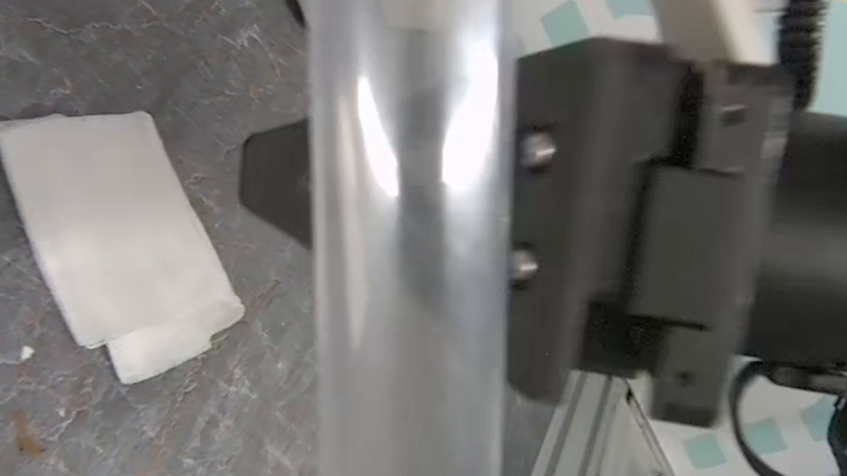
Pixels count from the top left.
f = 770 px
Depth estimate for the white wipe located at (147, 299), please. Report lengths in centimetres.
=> 27.7 centimetres.
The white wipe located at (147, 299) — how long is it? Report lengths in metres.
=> Approximately 0.094 metres.
